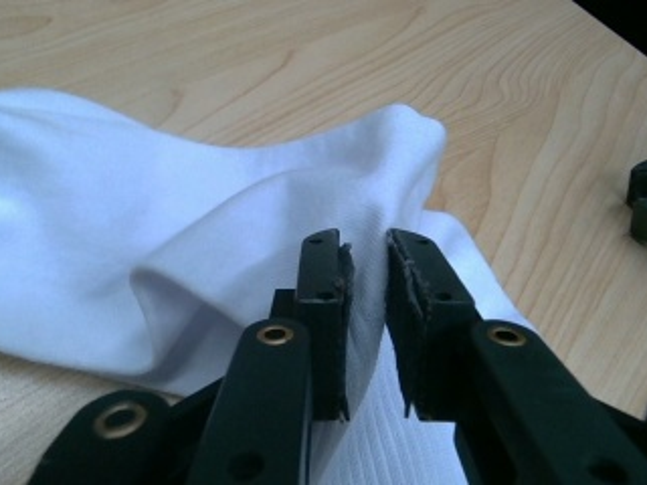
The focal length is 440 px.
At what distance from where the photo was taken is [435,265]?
8.5 centimetres

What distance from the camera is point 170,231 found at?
129 mm

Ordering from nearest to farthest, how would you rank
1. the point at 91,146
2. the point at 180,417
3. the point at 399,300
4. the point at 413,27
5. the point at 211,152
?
the point at 180,417 < the point at 399,300 < the point at 91,146 < the point at 211,152 < the point at 413,27

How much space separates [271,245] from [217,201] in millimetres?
49

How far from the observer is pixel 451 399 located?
0.075 m

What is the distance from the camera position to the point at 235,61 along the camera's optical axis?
0.652ft

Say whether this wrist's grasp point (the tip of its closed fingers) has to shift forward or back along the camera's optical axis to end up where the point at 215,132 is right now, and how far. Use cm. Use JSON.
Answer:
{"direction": "forward", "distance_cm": 6.0}

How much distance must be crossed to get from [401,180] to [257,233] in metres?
0.042

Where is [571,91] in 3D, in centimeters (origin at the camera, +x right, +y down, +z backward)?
(15.7, -9.5, -27.7)

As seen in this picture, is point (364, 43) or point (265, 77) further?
point (364, 43)

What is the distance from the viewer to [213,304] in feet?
0.316

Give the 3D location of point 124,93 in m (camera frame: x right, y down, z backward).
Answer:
(-0.078, -0.058, -0.170)

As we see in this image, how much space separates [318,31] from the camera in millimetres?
230

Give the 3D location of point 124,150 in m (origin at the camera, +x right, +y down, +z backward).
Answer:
(-0.059, -0.027, -0.130)

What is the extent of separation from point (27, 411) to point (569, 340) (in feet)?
0.595

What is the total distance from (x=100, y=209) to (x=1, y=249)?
0.024 m

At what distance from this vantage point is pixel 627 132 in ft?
0.885

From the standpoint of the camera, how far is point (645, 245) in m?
0.216

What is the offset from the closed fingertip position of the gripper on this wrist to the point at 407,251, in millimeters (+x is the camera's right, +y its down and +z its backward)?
(8, -6, 23)

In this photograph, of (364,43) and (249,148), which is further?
(364,43)

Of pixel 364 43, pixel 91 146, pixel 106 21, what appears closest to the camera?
pixel 91 146

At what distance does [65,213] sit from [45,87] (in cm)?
8.3

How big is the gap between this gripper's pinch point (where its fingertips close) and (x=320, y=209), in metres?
0.019

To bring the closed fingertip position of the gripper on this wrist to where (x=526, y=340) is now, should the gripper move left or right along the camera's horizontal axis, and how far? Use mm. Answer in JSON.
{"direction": "right", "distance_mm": 22}

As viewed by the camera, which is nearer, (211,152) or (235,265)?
(235,265)

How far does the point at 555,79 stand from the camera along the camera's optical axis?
0.278 m

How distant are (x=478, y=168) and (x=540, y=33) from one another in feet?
0.556
